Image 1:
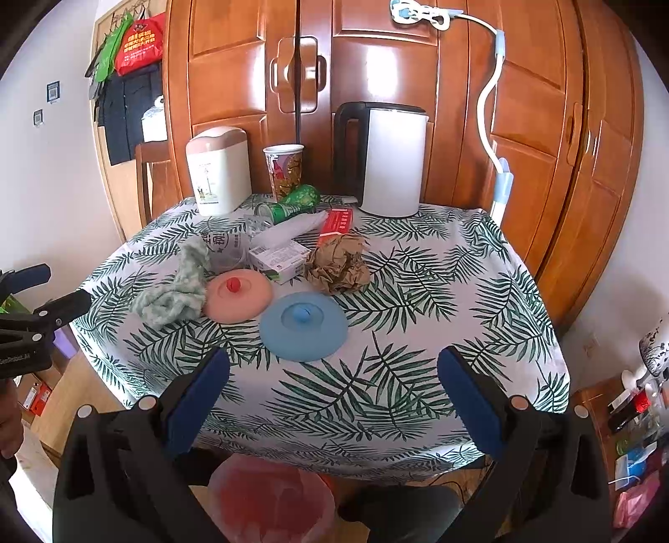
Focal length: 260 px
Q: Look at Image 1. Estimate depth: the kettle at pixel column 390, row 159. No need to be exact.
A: 44 centimeters
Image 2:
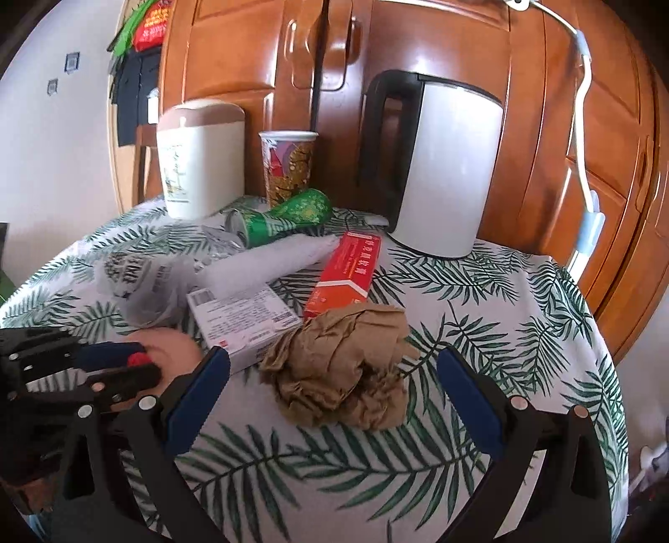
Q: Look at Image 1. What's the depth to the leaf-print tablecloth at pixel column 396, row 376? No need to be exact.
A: 23 centimeters
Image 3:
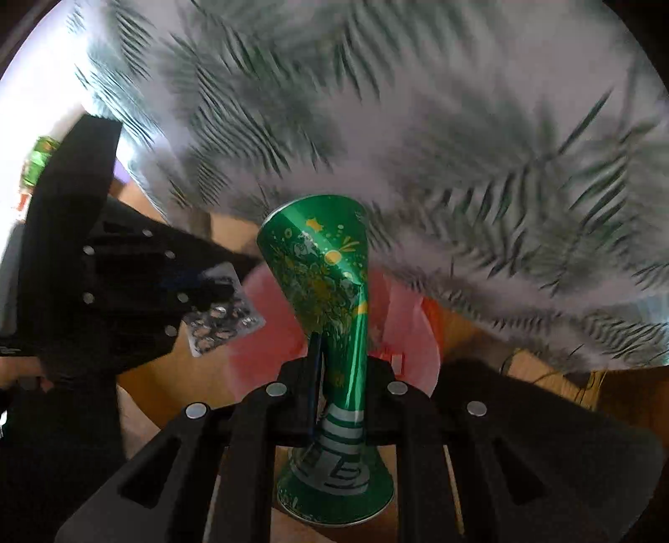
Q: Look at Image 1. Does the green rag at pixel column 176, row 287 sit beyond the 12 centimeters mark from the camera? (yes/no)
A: yes
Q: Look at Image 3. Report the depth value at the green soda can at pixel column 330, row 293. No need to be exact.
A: 9 centimeters
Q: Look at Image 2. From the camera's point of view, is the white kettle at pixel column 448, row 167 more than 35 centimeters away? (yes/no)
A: no
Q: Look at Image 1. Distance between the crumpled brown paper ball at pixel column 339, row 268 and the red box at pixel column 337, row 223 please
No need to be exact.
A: 14 centimeters
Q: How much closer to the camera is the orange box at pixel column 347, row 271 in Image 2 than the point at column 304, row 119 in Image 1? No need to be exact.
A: 30 centimeters
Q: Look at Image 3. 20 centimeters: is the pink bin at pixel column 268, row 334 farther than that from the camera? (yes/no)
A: yes
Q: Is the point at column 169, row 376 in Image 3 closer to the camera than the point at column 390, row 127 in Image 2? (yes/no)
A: no
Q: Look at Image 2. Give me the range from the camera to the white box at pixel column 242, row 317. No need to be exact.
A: 18 centimeters
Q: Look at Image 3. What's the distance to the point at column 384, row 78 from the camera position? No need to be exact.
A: 8 centimeters
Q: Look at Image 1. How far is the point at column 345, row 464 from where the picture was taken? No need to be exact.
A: 38 centimeters
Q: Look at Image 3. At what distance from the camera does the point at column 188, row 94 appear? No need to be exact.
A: 14 centimeters
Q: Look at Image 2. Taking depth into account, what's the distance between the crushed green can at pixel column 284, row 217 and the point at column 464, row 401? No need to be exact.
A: 26 centimeters
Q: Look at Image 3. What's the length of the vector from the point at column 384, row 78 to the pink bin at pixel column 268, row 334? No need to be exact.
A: 40 centimeters
